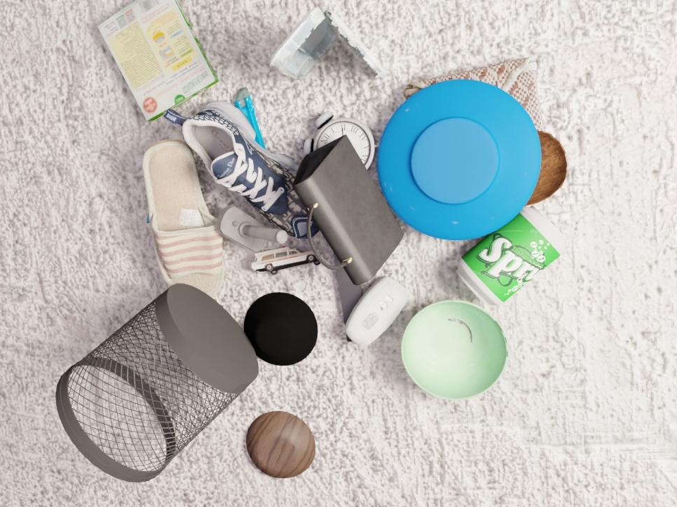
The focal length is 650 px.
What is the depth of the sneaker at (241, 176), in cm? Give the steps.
Opposite edges: (168, 109), (306, 237)
Actual size parallel to the image plane ≈ 27.4 cm
Size in the image = √((306 − 168)² + (237 − 109)²) = 188 px
Distance from the camera = focal length × actual size / size in the image = 650 × 27.4 / 188 = 94.7 cm
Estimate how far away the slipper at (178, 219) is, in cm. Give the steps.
Opposite edges: (175, 140), (211, 296)
Actual size parallel to the image plane ≈ 24.9 cm
Size in the image = √((211 − 175)² + (296 − 140)²) = 160 px
Distance from the camera = focal length × actual size / size in the image = 650 × 24.9 / 160 = 101.2 cm
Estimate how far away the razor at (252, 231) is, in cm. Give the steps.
Opposite edges: (219, 213), (284, 244)
Actual size parallel to the image plane ≈ 10.7 cm
Size in the image = √((284 − 219)² + (244 − 213)²) = 72 px
Distance from the camera = focal length × actual size / size in the image = 650 × 10.7 / 72 = 96.6 cm
